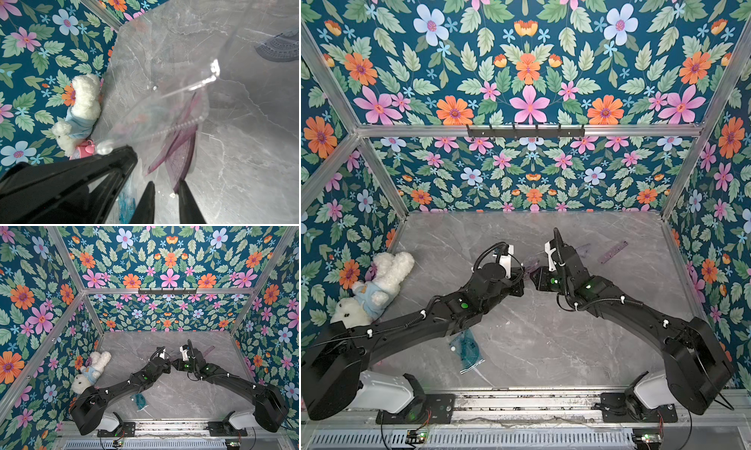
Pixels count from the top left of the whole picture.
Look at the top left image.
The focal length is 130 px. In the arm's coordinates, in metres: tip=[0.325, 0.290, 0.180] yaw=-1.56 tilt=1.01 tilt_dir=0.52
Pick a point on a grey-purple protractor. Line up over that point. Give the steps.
Grey-purple protractor: at (297, 40)
Going straight down, the gripper lands at: (225, 177)
Offset right in the image ≈ 0.138 m
Offset up in the image ≈ 0.189 m
Image right, in the arm's axes = (cos(yaw), sin(yaw)) = (cos(-1.56), sin(-1.56)) = (0.011, -1.000)
Image up, in the arm's axes = (-sin(yaw), cos(yaw)) = (1.000, 0.011)
Move = offset right × image right + offset up × image up = 0.138 × (0.011, -1.000) + 0.189 × (1.000, 0.011) = (0.191, -0.136) m
Goal = tip + move = (0.325, 0.290) + (0.191, -0.136) = (0.516, 0.154) m
Length of the move = √(0.191² + (-0.136)²) = 0.234 m
Lined up already (within 0.02 m)? 0.234 ≥ 0.02, so no
